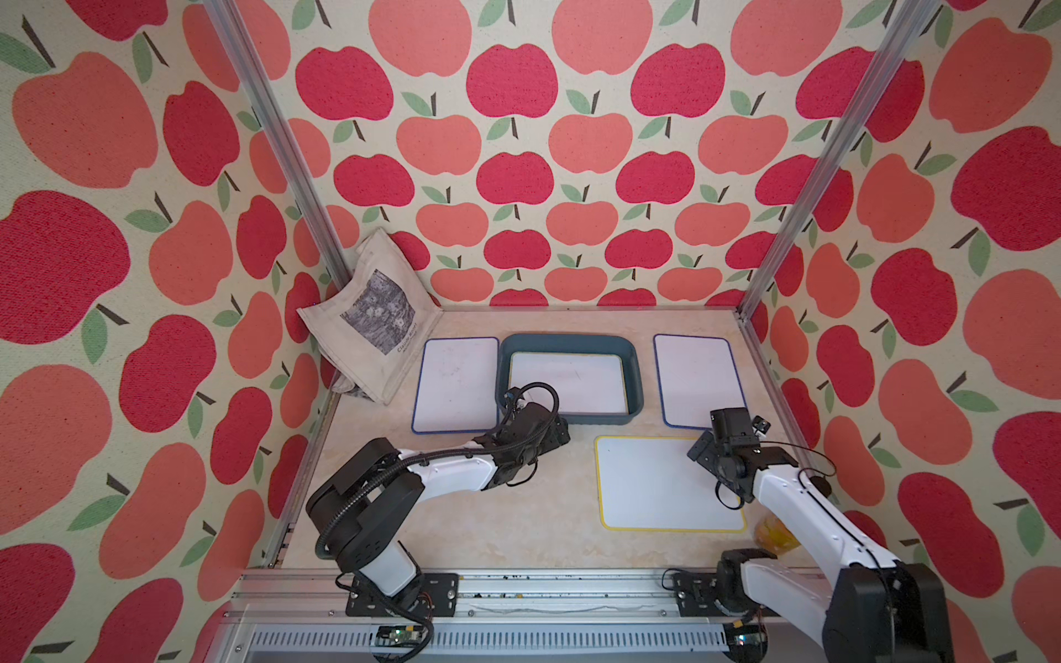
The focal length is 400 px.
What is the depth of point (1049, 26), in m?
0.531
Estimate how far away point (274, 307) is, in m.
0.883
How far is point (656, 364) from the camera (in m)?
1.100
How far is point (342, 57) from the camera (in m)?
0.783
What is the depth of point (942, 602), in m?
0.406
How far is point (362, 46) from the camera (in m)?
0.773
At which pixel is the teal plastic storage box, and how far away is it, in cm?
(583, 343), 106.8 cm
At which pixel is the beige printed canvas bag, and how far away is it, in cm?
(369, 334), 104.1 cm
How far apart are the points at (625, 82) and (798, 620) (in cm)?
96.2
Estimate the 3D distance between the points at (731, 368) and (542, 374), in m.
0.509
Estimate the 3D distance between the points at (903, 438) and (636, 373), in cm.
50.7
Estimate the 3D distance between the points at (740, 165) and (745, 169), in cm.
1.7
